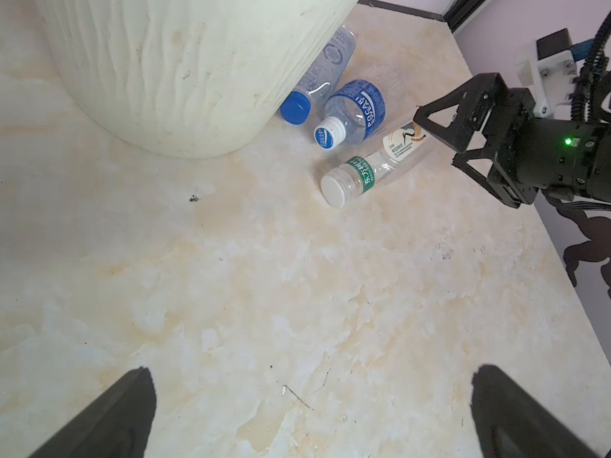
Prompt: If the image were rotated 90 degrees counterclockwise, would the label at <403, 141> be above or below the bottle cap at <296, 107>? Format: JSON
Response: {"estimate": "above"}

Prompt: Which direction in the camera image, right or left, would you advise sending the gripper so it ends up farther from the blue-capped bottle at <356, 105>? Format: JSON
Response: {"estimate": "left"}

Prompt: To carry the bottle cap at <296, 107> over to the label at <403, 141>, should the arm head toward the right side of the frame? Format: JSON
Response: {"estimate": "yes"}

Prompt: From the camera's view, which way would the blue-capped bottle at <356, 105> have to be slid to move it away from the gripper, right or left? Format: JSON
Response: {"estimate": "right"}

